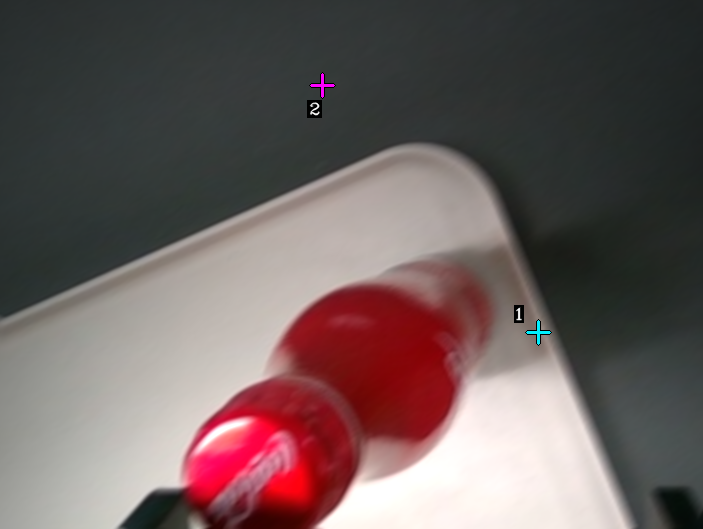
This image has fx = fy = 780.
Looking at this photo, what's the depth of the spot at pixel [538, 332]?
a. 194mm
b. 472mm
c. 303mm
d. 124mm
c
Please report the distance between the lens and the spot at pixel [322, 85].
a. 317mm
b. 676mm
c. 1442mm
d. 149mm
a
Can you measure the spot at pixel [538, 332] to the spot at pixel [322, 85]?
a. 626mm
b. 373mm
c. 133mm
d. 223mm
c
